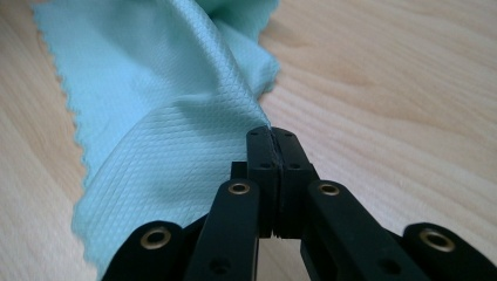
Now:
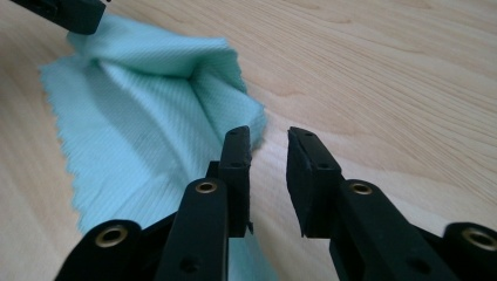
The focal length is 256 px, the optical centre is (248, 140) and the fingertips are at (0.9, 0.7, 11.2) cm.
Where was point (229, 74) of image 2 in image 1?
[246, 22]
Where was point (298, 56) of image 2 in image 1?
[308, 11]
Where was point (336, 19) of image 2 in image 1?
out of view
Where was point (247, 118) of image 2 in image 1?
[256, 66]
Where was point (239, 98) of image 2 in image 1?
[250, 47]
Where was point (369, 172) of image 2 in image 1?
[379, 120]
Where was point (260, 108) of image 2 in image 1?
[271, 57]
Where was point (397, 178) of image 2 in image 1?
[406, 126]
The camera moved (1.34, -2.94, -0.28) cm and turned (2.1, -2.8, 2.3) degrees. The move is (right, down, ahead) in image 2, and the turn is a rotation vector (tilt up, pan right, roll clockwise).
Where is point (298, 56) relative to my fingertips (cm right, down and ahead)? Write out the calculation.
In image 1: (308, 11)
Lens distortion: small
With the camera's turn undone = (308, 11) rotated by (-2.1, 2.8, -2.3) degrees = (315, 19)
Parallax in y = 19 - 56 = -37 px
Pixels from centre = 19 - 140 = -121 px
Depth = (focal length · move down - pixels from centre · move ahead) / parallax = (256 · (-2.94) - (-121) · (-0.28)) / (-37) = (-752.64 - 33.88) / (-37) = -786.52 / (-37) = 21.3 cm
Right of the camera = (x - centre x) · depth / focal length = (298 - 248) · 21.3 / 256 = 4.2 cm
Down from the camera = (y - centre y) · depth / focal length = (56 - 140) · 21.3 / 256 = -7.0 cm
From the fingertips = (right, down, depth) - fingertips = (4.2, -7.0, 21.3) - (0.9, 0.7, 11.2) = (3.3, -7.7, 10.1) cm
Between the fingers? no
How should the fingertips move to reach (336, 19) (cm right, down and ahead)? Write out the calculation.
In image 1: out of view, so can't triangulate
Depth by eye ≈ 22.8 cm
Right of the camera ≈ 8.0 cm
Down from the camera ≈ -10.9 cm
From the fingertips = (right, down, depth) - fingertips = (8.0, -10.9, 22.8) - (0.9, 0.7, 11.2) = (7.1, -11.6, 11.6) cm
Between the fingers? no
